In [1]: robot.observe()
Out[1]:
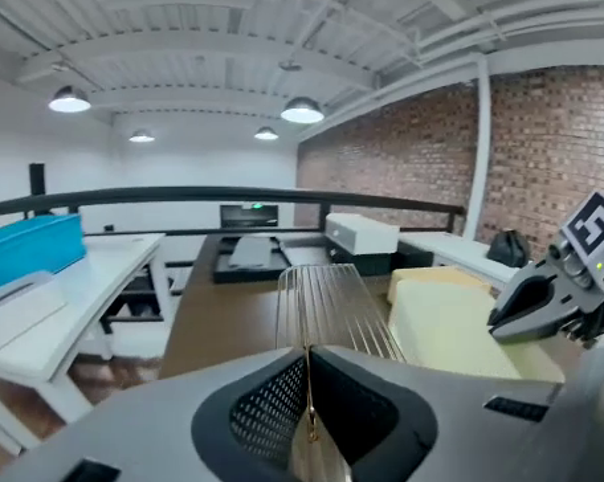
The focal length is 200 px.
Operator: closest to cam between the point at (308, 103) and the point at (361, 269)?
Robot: the point at (361, 269)
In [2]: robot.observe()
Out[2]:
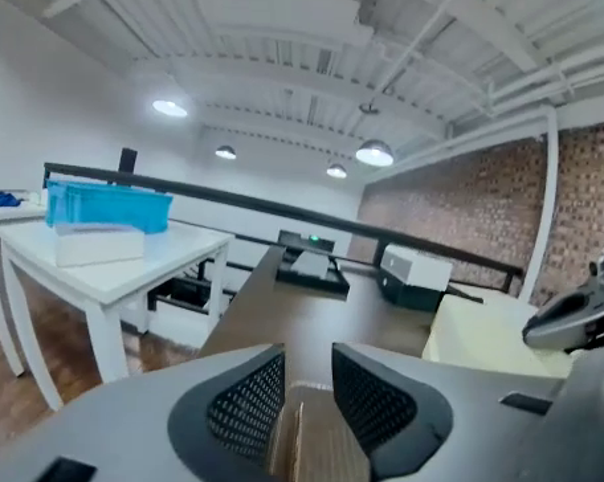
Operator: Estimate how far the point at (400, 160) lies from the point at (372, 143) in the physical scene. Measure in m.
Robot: 2.10 meters
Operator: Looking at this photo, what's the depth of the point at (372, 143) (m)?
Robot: 2.27 meters
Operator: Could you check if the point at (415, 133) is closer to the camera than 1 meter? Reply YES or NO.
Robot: NO
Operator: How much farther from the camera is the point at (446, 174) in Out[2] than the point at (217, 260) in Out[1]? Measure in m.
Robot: 1.98 meters
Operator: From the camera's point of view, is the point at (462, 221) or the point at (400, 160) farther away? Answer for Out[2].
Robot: the point at (400, 160)
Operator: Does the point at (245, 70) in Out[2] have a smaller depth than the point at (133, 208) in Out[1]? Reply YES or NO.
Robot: YES
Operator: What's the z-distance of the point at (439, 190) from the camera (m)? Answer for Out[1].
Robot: 1.96 meters
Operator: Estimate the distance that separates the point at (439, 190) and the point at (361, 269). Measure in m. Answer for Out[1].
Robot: 2.07 meters
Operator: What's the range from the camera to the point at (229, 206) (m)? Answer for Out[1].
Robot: 5.94 meters
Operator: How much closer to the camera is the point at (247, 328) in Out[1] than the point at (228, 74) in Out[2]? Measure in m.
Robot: 1.99 meters
